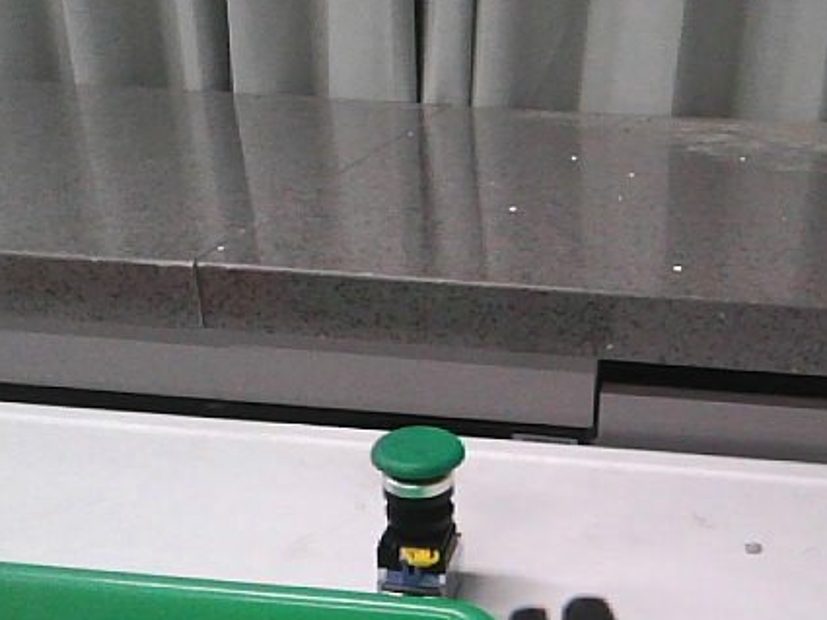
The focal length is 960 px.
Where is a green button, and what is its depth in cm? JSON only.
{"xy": [421, 451], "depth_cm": 39.0}
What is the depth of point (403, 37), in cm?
99.8
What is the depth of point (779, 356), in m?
0.511
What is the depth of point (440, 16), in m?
0.984
